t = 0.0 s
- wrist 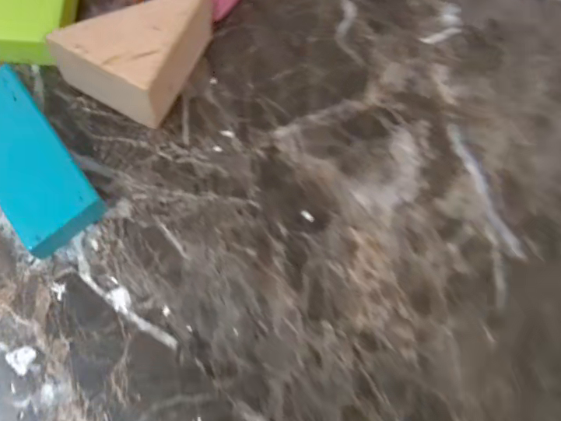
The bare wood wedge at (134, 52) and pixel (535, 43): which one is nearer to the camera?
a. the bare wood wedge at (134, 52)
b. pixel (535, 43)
a
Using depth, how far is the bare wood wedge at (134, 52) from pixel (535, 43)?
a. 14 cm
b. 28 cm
a
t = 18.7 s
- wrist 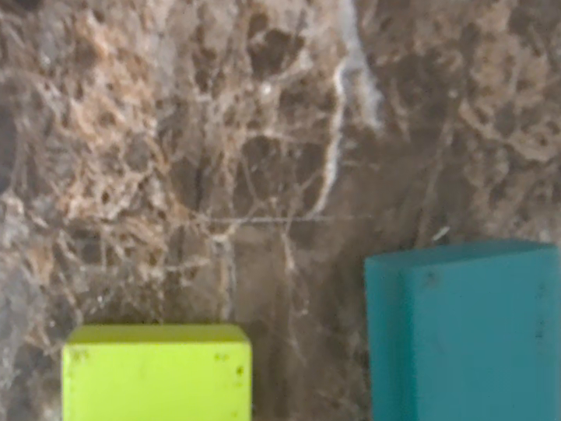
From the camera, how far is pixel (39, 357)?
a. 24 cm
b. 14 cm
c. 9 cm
c
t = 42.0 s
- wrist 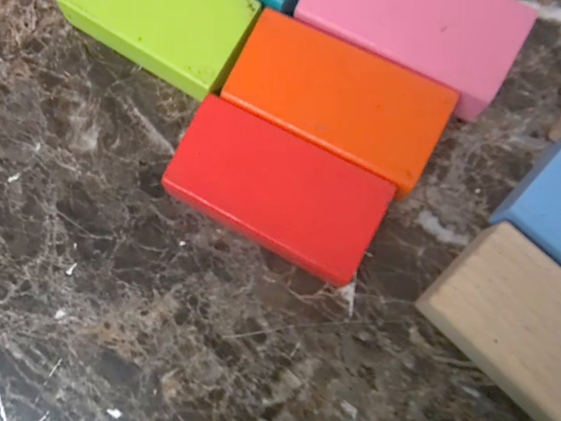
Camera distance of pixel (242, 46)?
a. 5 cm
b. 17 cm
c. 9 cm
b
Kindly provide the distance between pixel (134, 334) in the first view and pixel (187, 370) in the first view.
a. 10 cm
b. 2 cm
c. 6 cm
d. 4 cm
b
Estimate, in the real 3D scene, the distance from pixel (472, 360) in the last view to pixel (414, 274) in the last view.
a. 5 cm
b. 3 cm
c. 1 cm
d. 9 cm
b
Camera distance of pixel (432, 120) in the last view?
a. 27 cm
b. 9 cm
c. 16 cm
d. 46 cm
c
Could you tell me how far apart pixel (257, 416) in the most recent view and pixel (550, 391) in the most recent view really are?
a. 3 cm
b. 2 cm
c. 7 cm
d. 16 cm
c
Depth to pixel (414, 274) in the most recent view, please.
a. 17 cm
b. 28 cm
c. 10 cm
a
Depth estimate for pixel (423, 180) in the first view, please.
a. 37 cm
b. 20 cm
b
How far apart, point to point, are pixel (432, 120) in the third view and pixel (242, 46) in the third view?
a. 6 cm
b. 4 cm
a
